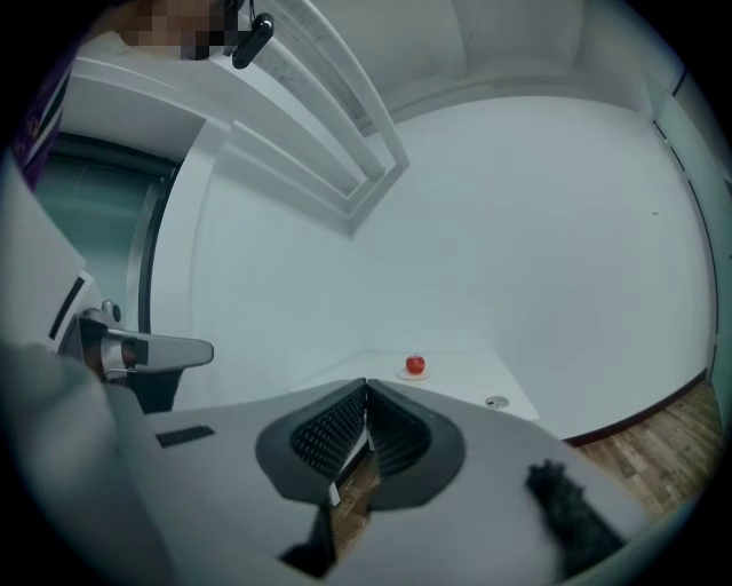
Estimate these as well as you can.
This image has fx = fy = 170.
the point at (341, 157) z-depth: 109 cm
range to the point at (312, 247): 89 cm
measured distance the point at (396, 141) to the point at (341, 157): 44 cm
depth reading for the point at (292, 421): 6 cm
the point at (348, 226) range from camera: 124 cm
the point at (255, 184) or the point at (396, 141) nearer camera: The point at (255, 184)
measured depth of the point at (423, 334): 94 cm
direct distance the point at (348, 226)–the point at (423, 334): 92 cm
